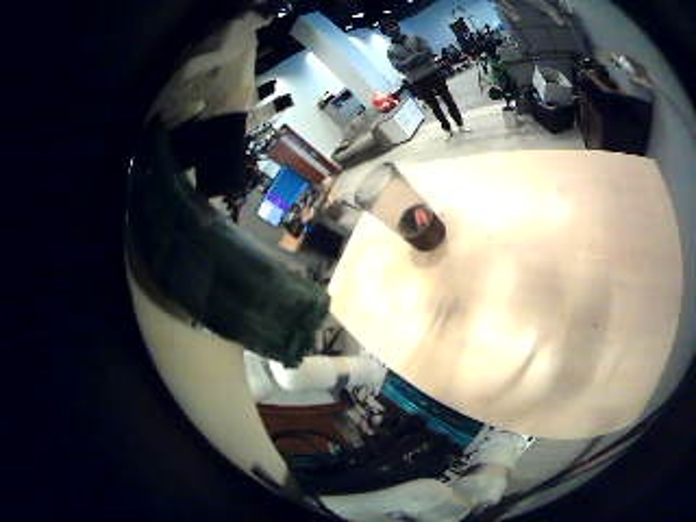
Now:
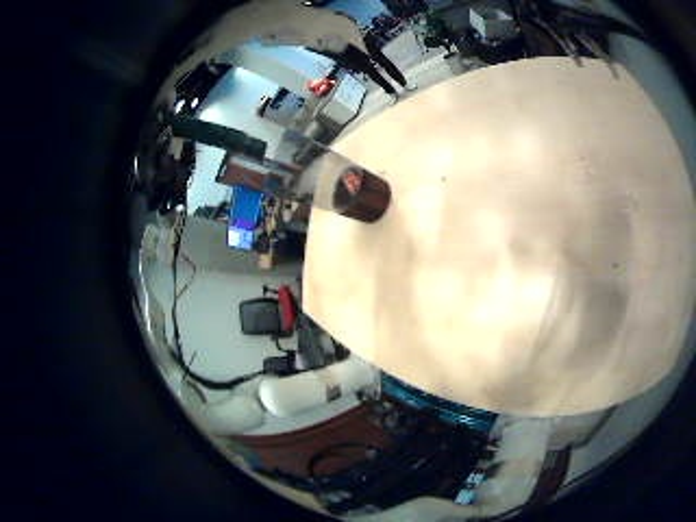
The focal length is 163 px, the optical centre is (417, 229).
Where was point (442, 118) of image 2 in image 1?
[498, 187]
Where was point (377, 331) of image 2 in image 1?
[401, 339]
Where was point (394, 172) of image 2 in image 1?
[451, 218]
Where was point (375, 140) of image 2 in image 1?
[437, 182]
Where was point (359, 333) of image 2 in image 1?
[381, 337]
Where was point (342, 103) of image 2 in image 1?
[399, 124]
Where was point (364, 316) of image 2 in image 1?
[392, 324]
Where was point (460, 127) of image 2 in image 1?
[510, 199]
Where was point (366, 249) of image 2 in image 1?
[410, 271]
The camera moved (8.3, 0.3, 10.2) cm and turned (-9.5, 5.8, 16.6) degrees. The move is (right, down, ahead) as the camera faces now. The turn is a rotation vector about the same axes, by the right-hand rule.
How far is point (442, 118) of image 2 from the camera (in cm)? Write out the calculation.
Same point in image 1: (498, 187)
Lens distortion: too large to triangulate
Depth by eye ~ 33.5 cm
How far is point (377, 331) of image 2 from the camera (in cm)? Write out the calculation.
Same point in image 1: (401, 339)
Lens distortion: too large to triangulate
Depth by eye ~ 32.9 cm
